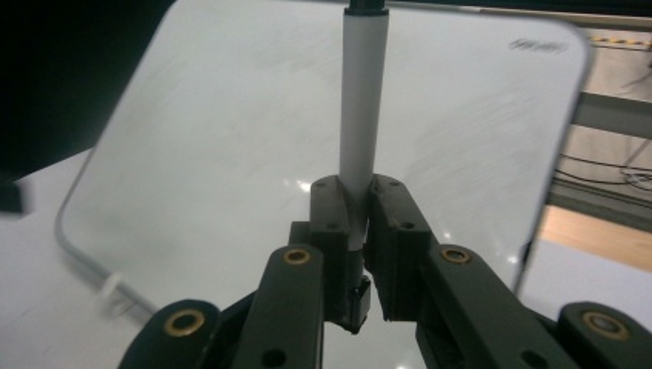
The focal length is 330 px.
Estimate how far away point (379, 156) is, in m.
0.233
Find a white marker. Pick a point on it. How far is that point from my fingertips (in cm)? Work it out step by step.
Where the fingertips would meet: pixel (351, 209), depth ≈ 11.2 cm
White marker: pixel (362, 116), depth ≈ 9.1 cm
Forward = object depth - fingertip depth = 9.1 - 11.2 = -2.1 cm
Right of the fingertips ≈ 0.1 cm
Down from the fingertips ≈ -2.7 cm
Straight-line distance = sqrt(forward^2 + right^2 + down^2) = sqrt((-2.1)^2 + 0.1^2 + (-2.7)^2) = 3.4 cm
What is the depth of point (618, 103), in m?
1.347
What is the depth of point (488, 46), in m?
0.229
